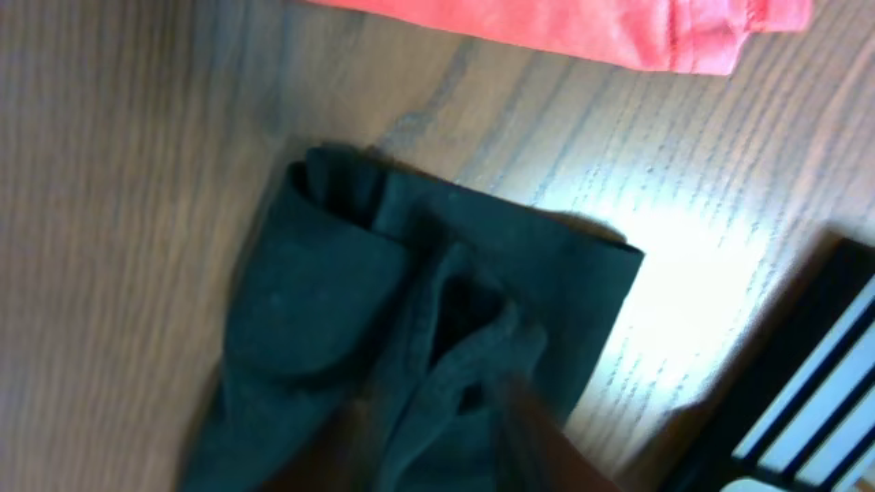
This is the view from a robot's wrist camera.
Depth-wise, along the approach, the fabric near (424, 293) lies in front of the fingers by 6.9 cm.
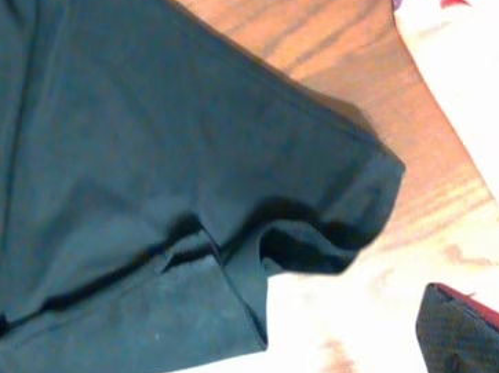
Depth-wise, along the approach, the black fabric near (77, 167) lies in front of the fingers by 25.6 cm.
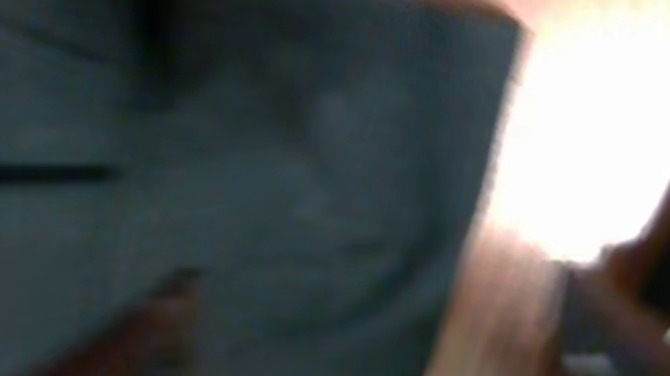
Depth-wise, along the approach, the black fabric near (274, 95) lies in front of the fingers by 9.3 cm.
